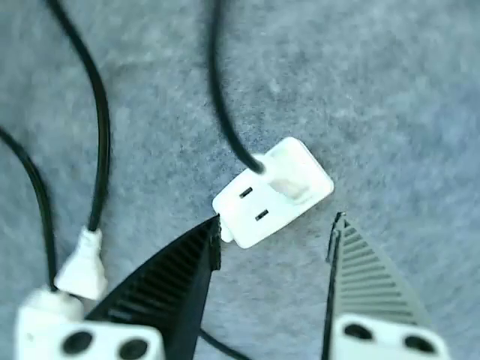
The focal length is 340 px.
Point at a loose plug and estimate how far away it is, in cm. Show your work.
Location: (80, 269)
Edges: (77, 295), (98, 229)
Size in pixels = √((98 − 77)² + (295 − 229)²) = 69 px
Physical size ≈ 3.8 cm
Distance = focal length × physical size / size in pixels = 340 × 3.8 / 69 = 18.7 cm
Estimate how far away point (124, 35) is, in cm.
13.8
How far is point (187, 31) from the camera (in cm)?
13.7
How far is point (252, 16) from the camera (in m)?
0.134
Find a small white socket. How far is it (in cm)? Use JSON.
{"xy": [274, 194], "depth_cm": 15.6}
